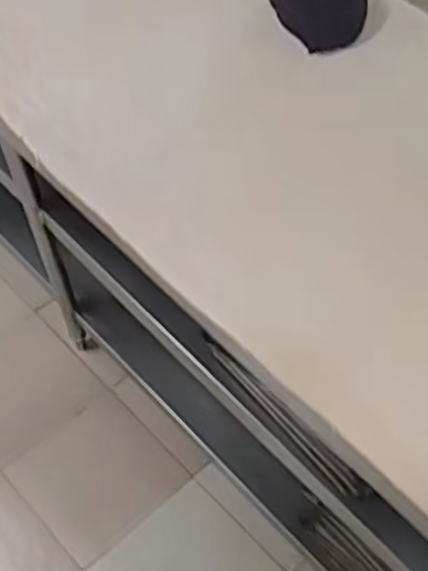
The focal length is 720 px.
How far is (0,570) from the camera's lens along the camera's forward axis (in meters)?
1.459

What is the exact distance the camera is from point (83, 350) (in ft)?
5.621

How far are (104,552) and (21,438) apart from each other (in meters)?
0.333

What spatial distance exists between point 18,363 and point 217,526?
62.1 centimetres

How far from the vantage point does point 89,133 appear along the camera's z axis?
0.973m

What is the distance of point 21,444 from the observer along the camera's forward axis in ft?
5.311

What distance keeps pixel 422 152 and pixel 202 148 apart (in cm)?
30.2

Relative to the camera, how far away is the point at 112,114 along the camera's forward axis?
0.999 meters

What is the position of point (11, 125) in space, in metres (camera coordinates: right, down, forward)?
(-0.262, -0.205, 0.979)

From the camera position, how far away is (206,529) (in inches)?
58.25

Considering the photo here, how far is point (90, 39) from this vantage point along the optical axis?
1.101m

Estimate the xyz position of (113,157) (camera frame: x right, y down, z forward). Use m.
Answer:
(-0.130, -0.164, 0.970)

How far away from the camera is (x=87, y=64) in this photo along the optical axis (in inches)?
41.23

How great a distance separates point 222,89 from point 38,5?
0.373 metres

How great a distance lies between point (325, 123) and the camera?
40.23 inches

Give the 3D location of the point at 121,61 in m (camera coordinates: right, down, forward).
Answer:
(-0.127, -0.311, 1.053)
